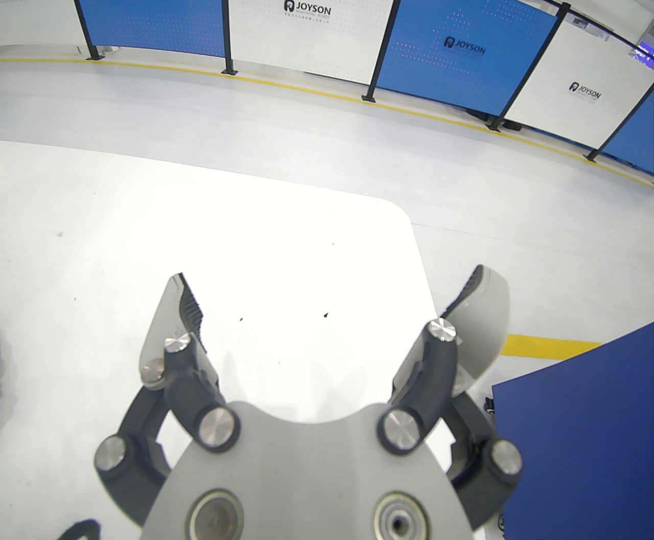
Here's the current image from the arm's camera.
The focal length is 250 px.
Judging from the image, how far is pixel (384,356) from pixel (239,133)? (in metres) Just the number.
1.86
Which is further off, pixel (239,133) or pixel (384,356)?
pixel (239,133)
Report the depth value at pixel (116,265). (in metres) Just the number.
0.28
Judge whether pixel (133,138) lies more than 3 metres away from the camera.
No
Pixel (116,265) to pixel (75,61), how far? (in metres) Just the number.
3.57
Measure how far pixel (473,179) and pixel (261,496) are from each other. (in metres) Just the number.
2.25
